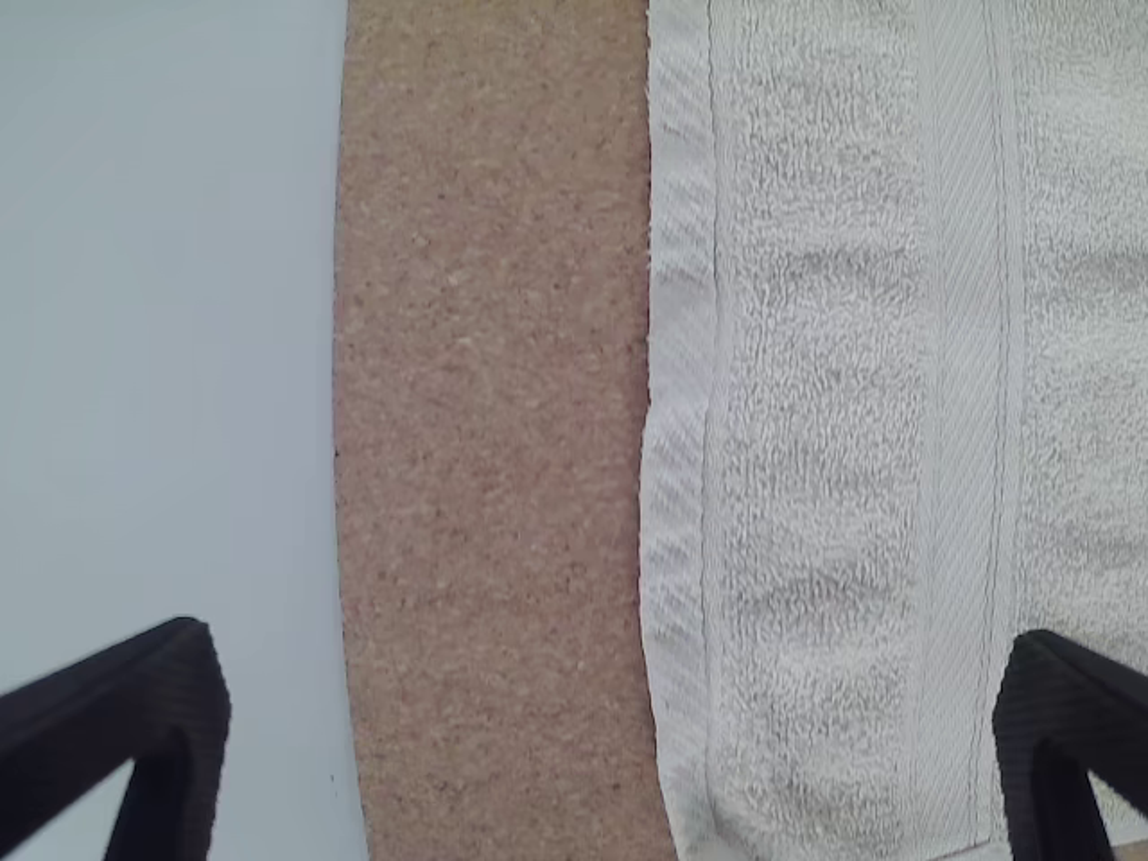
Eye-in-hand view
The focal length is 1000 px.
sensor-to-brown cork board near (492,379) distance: 20.8cm
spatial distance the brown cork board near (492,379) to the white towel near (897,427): 8.9cm
